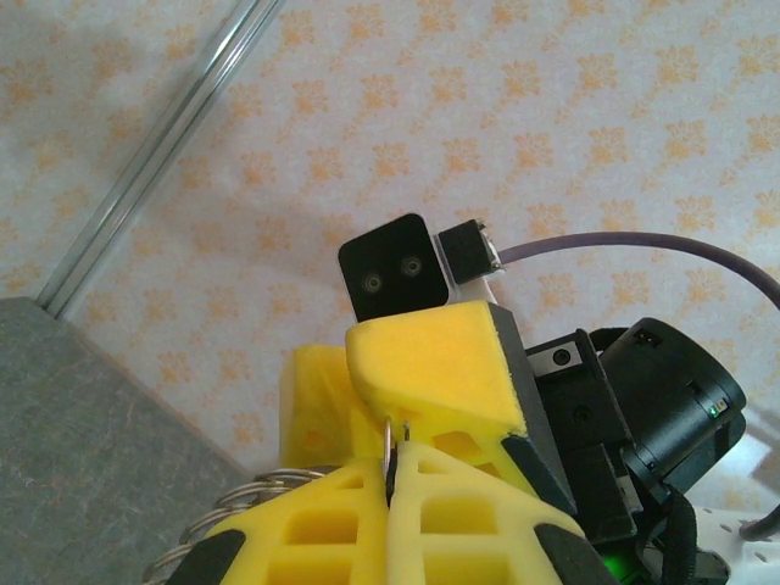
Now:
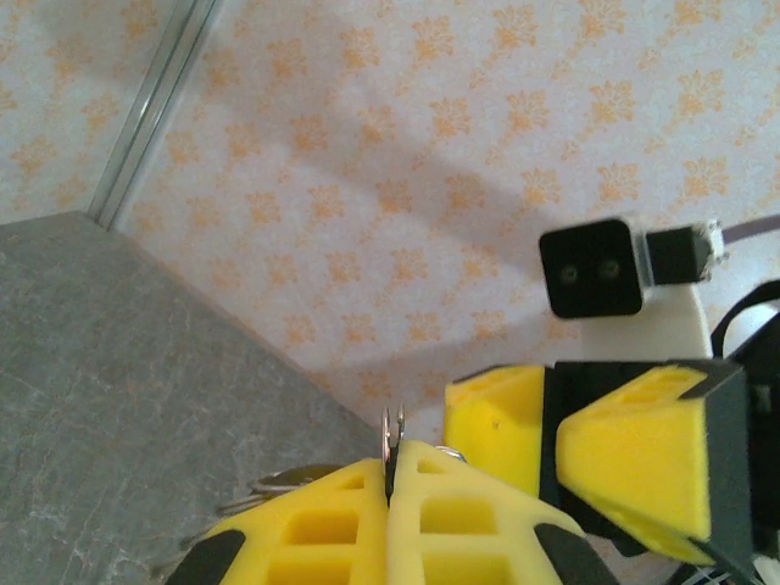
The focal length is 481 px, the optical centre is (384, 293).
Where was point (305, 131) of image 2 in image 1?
[269, 232]
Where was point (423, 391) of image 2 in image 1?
hidden
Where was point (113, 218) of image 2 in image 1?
[63, 306]
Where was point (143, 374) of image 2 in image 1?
[72, 468]
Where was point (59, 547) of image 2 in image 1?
out of view
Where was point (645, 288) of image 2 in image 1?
moved
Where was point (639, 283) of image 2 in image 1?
moved
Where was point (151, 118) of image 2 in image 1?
[120, 213]
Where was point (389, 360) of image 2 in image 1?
hidden
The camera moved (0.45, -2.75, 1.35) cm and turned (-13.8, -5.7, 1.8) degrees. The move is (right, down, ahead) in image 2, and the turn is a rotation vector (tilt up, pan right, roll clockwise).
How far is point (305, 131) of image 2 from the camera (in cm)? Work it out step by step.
In image 1: (269, 232)
Lens distortion: small
Corrected for the turn = (269, 232) rotated by (13.8, 5.7, -1.8) degrees = (310, 114)
Shift in y = 114 - 131 = -17 px
Pixels from centre = 114 - 293 = -179 px
Depth = (focal length * move down - pixels from centre * move ahead) / shift = (481 * (-2.75) - (-179) * 1.35) / (-17) = (-1322.75 - (-241.65)) / (-17) = -1081.1 / (-17) = 63.6 cm
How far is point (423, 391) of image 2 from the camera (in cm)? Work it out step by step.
In image 1: hidden, so can't triangulate
Depth ≈ 72.3 cm
